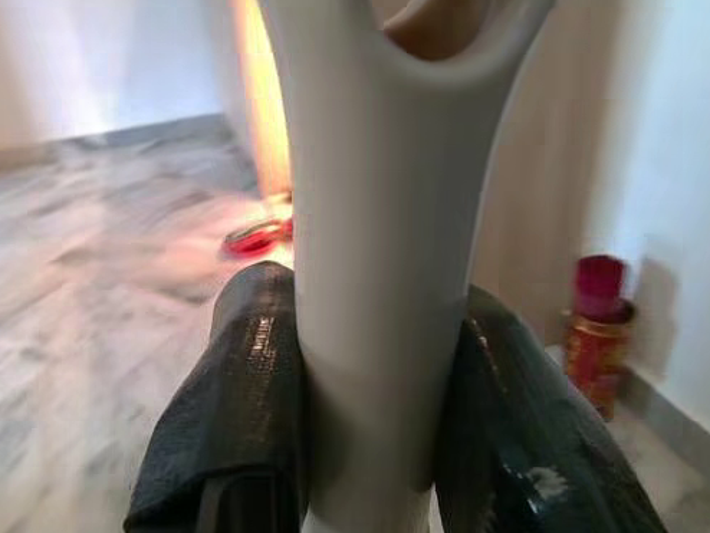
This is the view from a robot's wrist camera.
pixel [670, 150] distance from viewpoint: 36.4 inches
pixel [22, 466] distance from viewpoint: 40.3 inches
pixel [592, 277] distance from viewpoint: 37.7 inches
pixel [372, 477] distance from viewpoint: 3.0 inches
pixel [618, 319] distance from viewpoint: 37.9 inches
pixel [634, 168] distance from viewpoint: 39.0 inches
